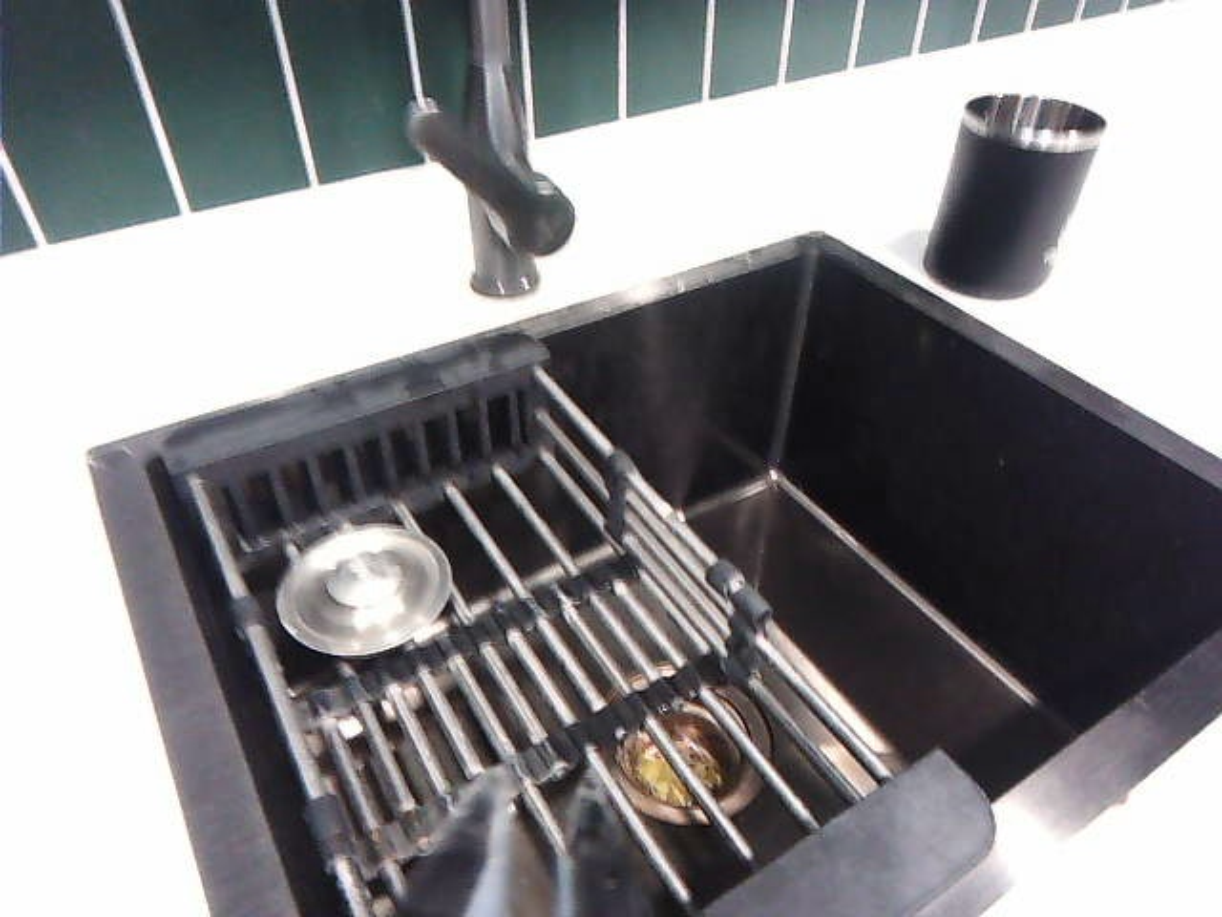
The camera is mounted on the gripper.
From this photo, how wide is the mug located at x=1012, y=172?
0.078 meters
Actual length of the mug located at x=1012, y=172, please.
0.133 meters
Compare the round metal plug located at x=363, y=589 with the mug located at x=1012, y=172: which one is closer to the camera?
the round metal plug
